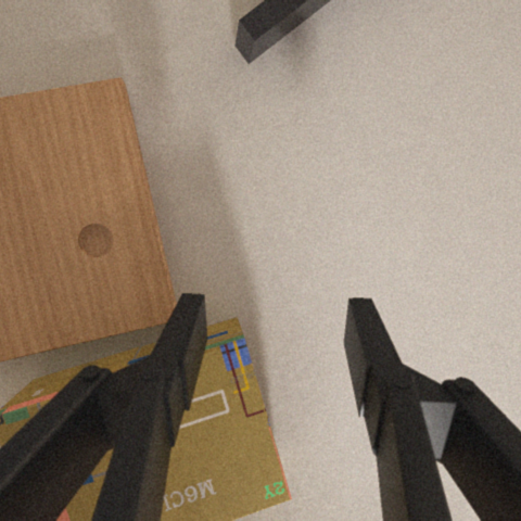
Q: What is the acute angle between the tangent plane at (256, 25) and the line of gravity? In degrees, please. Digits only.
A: 90
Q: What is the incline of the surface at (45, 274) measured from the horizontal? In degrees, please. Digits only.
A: 0
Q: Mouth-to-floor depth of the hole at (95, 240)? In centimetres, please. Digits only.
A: 0.3
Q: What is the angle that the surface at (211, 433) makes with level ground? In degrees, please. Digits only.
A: 0
